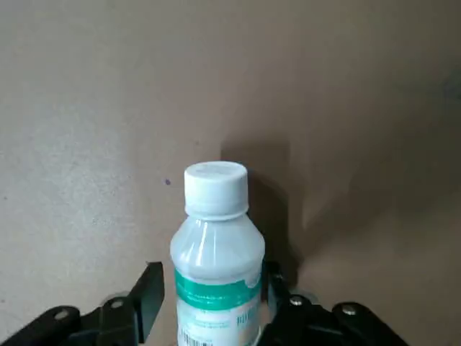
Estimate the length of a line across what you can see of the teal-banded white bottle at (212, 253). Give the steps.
True size ≈ 4.4 cm
Edges: (171, 253), (263, 253)
Size in pixels = 263 - 171 = 92 px
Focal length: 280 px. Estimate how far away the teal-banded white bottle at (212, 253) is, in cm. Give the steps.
Depth = focal length × true size / size in pixels = 280 × 4.4 / 92 = 13.4 cm
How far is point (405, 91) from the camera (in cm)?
13.0
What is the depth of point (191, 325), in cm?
12.8
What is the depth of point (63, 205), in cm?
16.7
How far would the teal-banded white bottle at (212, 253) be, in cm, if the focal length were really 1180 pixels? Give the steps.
Depth = focal length × true size / size in pixels = 1180 × 4.4 / 92 = 56.4 cm
